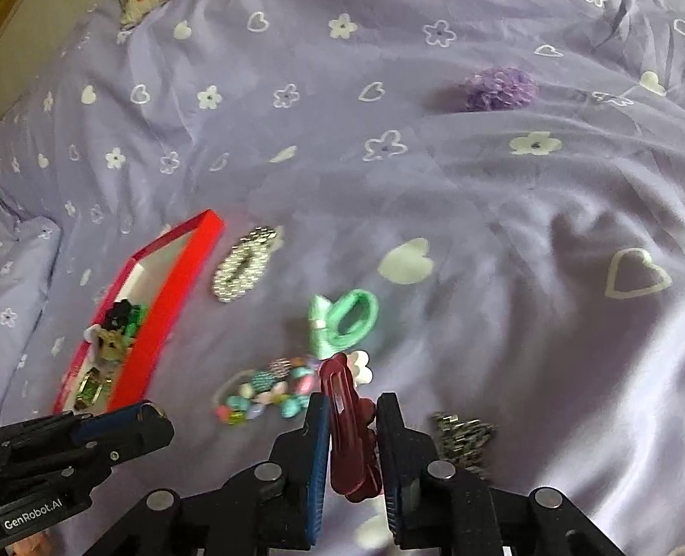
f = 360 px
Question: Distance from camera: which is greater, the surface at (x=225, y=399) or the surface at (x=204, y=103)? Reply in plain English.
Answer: The surface at (x=204, y=103).

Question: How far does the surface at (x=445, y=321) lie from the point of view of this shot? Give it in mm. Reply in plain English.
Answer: I'd estimate 180 millimeters.

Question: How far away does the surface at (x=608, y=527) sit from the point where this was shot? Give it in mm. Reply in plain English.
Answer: Maybe 75 millimeters.

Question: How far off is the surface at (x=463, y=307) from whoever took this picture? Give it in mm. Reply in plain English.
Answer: Estimated at 181 millimeters.

